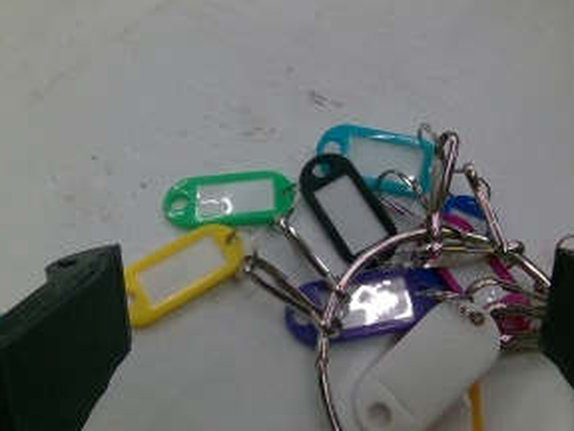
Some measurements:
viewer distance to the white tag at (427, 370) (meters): 0.12
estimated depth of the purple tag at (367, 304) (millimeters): 139
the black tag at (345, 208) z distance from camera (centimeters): 16
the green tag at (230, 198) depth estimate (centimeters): 16
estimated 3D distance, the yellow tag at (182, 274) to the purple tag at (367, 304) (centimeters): 6
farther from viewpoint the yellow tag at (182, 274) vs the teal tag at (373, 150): teal tag
